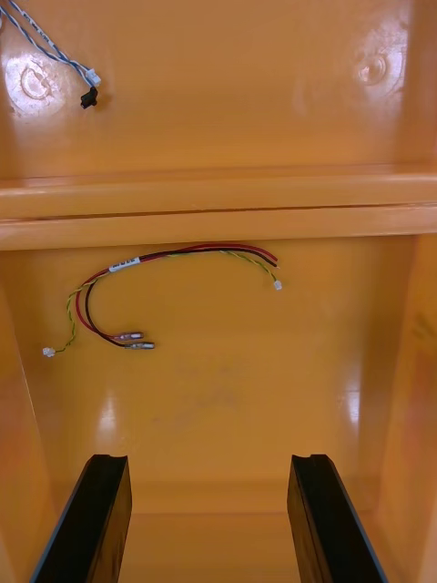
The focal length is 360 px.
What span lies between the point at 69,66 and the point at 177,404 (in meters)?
0.253

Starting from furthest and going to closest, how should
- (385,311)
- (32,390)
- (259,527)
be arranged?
1. (259,527)
2. (32,390)
3. (385,311)

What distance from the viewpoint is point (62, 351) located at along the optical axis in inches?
11.17

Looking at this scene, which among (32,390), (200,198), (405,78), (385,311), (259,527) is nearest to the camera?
(200,198)

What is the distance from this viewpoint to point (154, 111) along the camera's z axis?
0.228 metres

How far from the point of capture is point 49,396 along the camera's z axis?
297mm

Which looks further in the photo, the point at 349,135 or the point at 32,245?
the point at 349,135

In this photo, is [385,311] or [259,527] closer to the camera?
[385,311]

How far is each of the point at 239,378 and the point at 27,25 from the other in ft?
0.908

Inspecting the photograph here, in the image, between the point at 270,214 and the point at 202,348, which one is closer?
the point at 270,214

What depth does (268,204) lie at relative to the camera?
0.604 ft

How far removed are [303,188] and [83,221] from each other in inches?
4.53

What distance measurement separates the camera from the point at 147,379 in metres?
0.291

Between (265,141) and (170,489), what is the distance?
304mm

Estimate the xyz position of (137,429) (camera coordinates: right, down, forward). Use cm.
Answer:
(-6.3, 11.9, 30.7)

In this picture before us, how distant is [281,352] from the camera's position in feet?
0.927

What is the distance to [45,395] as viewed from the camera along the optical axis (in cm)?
29.7

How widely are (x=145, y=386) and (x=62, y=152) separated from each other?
18.5 cm

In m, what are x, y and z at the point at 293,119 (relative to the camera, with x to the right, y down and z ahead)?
(0.053, -0.110, 0.229)

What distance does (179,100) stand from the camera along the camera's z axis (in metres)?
0.226

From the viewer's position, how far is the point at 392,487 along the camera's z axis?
0.987 feet

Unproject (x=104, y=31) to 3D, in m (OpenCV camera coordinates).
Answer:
(-0.064, -0.157, 0.214)

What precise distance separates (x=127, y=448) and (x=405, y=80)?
1.131 ft
